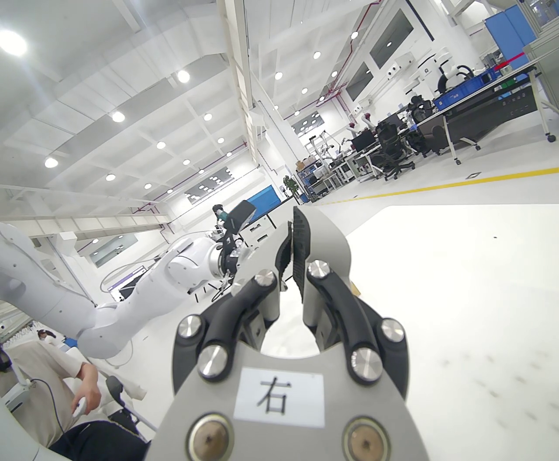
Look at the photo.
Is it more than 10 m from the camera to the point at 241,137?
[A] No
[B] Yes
A
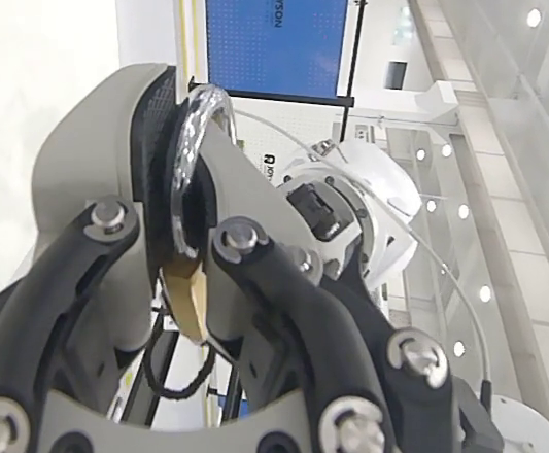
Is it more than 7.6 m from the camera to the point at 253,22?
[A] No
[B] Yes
A
